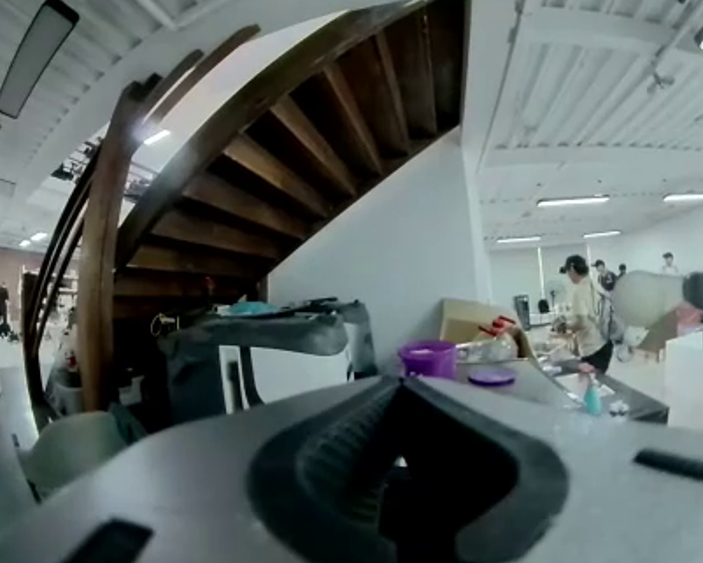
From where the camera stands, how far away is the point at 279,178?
4.612 feet

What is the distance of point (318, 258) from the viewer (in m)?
2.159

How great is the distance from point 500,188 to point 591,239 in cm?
270.5

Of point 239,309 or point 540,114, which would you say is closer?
point 239,309

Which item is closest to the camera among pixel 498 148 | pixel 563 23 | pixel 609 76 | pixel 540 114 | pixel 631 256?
pixel 563 23

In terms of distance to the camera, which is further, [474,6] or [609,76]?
[609,76]

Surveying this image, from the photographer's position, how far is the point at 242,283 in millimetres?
2242

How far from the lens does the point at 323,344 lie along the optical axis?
89.1 centimetres

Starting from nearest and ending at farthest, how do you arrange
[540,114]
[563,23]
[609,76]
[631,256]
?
[563,23] < [609,76] < [540,114] < [631,256]

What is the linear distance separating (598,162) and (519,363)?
2.849 m

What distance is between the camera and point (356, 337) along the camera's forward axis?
1.574 m

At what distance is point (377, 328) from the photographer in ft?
6.701

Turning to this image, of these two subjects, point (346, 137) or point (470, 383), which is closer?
point (470, 383)

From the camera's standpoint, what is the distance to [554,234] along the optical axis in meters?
4.126

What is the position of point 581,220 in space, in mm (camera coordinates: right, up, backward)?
(4189, 1045, -3656)

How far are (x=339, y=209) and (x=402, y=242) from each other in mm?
570

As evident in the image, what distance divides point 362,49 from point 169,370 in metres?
1.486

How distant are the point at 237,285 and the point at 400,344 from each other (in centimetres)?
143.6

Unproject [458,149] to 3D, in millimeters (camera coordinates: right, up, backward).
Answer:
(853, 1075, -1870)

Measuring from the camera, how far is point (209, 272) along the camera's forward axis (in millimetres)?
1762

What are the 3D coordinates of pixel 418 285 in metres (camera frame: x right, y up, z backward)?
(0.500, -0.033, -1.961)

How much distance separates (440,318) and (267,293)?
4.767 feet

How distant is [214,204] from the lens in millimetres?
1261
